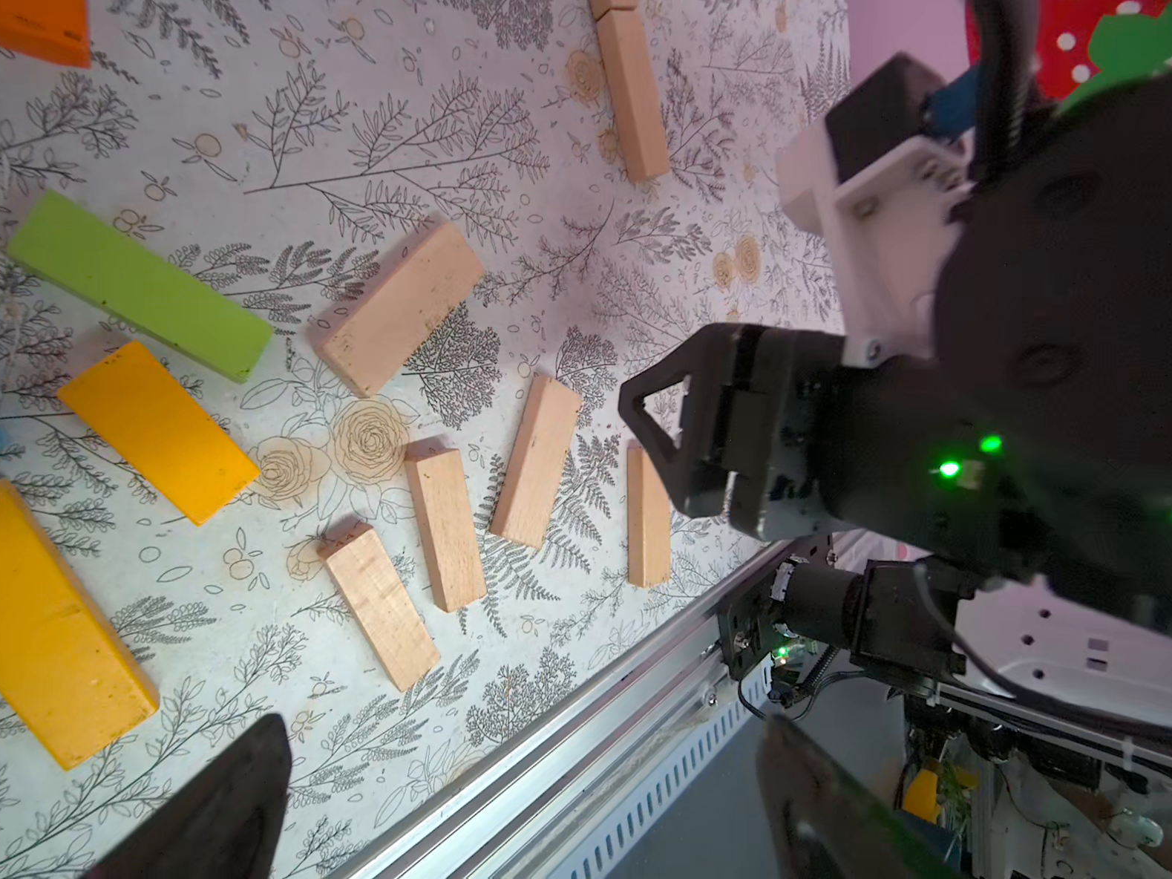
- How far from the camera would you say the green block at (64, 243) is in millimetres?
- 163 mm.
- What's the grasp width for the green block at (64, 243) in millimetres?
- 24 mm.
